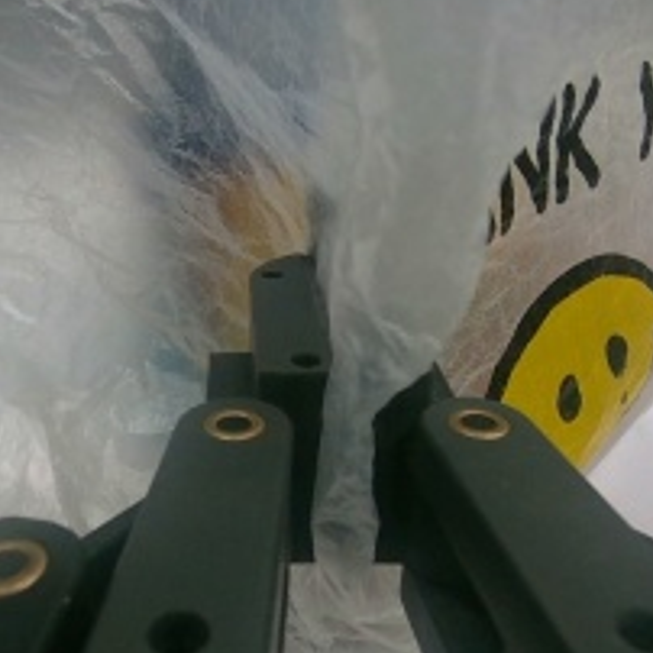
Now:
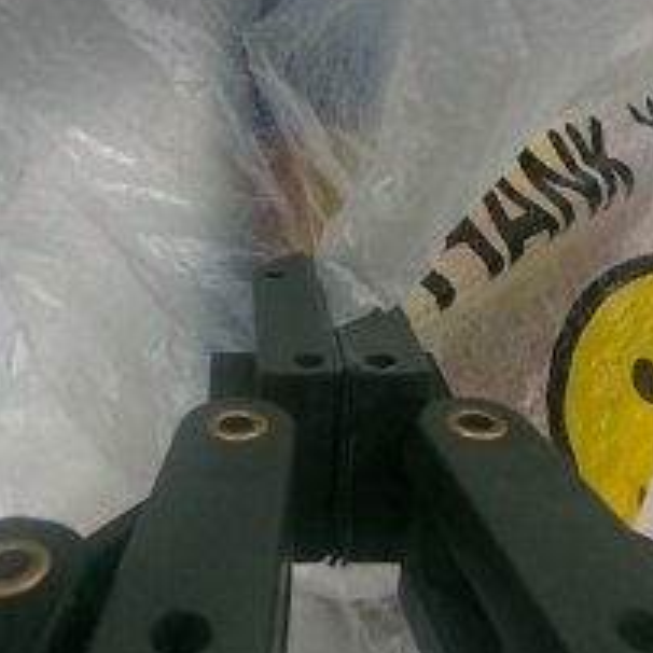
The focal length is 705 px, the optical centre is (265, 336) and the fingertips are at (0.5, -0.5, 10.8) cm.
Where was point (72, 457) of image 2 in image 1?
[15, 501]
